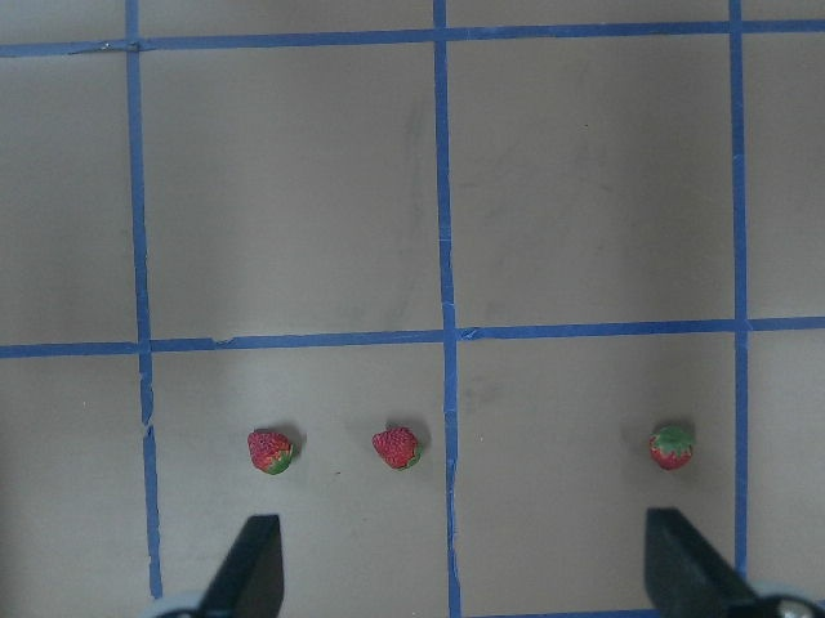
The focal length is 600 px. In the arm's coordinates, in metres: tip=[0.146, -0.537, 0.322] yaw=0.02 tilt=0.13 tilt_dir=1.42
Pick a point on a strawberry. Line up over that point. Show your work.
Strawberry: pixel (396, 444)
Where the gripper would land: (426, 391)
Error right in the image ≈ -0.025 m
Error up in the image ≈ -0.037 m
Image right, in the arm's axes = (cos(yaw), sin(yaw)) = (cos(0.02), sin(0.02)) = (1.000, 0.020)
Image up, in the arm's axes = (-sin(yaw), cos(yaw)) = (-0.020, 1.000)
Move = error right * image right + error up * image up = -0.025 * (1.000, 0.020) + (-0.037) * (-0.020, 1.000) = (-0.024, -0.037) m
Target = tip + move = (0.146, -0.537) + (-0.024, -0.037) = (0.122, -0.574) m
Length of the move = sqrt((-0.024)^2 + (-0.037)^2) = 0.044 m
Already lined up (within 0.02 m)? 0.044 >= 0.02, so no
